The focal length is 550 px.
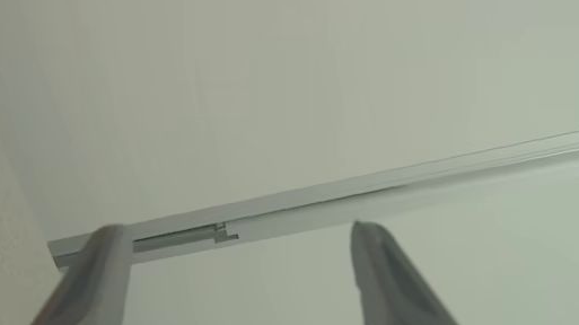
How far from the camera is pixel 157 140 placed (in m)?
0.681

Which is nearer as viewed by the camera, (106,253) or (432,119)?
(106,253)

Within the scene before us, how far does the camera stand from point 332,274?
0.820 metres

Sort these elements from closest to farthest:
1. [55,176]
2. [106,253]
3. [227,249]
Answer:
[106,253]
[55,176]
[227,249]

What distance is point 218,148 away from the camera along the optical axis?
0.699 m

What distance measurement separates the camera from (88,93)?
641 millimetres

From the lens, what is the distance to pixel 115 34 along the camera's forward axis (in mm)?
617

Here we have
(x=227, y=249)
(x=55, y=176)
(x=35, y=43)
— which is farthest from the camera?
(x=227, y=249)

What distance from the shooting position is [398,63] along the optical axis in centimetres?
68.8

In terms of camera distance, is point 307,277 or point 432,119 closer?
point 432,119

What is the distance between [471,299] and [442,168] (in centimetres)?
24.0

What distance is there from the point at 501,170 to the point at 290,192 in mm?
287

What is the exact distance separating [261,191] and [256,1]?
24.3 centimetres

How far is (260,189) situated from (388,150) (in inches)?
6.91

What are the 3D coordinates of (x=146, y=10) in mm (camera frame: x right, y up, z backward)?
(-158, 167, -612)

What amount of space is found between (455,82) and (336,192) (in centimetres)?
20.3

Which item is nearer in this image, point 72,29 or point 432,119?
point 72,29

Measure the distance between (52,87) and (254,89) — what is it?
0.236 metres

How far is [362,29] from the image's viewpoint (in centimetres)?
66.3

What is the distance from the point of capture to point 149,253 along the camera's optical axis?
754 mm

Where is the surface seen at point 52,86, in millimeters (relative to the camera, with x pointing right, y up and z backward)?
(-274, 88, -630)

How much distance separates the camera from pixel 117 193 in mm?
705

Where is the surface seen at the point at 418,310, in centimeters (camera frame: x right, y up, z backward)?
(1.9, -2.2, -8.0)
